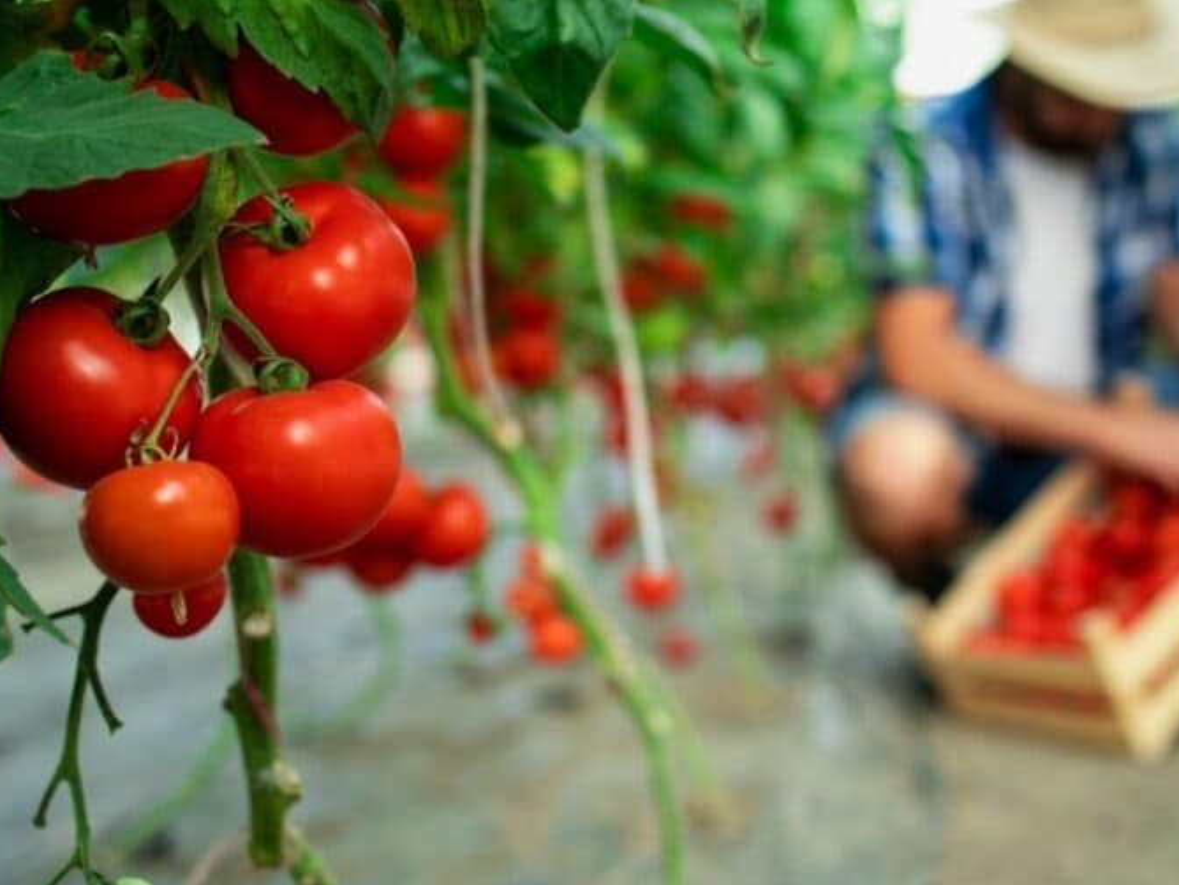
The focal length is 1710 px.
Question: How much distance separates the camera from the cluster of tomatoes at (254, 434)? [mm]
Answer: ~651 mm

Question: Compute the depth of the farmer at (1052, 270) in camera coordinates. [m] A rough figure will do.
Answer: ~2.30 m

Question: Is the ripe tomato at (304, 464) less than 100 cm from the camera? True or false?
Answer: true

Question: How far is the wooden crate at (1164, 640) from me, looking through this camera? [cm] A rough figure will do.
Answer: ~173 cm

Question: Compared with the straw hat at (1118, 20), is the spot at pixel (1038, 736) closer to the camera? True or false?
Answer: true

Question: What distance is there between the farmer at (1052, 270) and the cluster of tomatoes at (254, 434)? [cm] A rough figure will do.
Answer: ~182 cm

